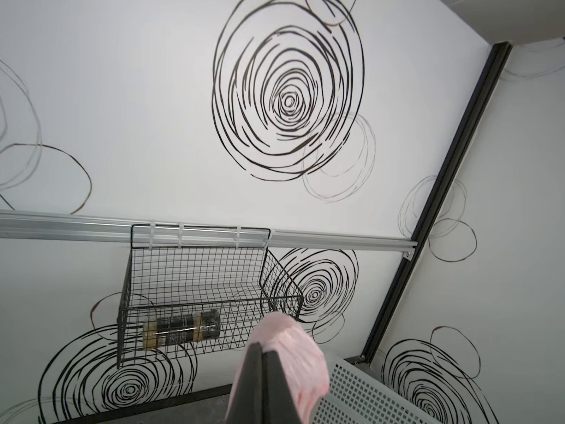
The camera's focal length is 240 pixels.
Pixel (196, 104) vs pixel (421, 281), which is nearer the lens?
pixel (196, 104)
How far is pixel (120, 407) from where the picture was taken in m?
0.509 m
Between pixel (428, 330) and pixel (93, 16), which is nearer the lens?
pixel (93, 16)
